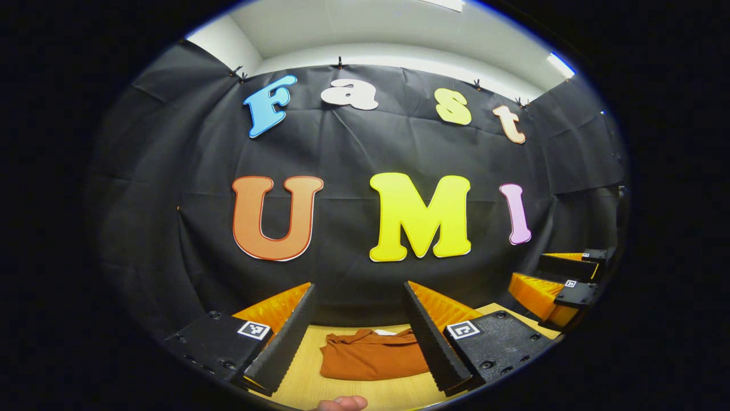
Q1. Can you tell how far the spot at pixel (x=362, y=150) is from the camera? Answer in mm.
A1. 609 millimeters.

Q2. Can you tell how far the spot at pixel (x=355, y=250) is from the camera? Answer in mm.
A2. 556 millimeters.

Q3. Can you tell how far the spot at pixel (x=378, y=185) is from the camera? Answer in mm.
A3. 582 millimeters.

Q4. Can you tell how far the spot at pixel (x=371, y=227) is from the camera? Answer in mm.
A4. 568 millimeters.

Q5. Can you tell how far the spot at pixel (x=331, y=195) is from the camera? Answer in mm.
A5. 582 millimeters.

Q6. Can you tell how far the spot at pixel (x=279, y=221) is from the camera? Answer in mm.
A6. 555 millimeters.

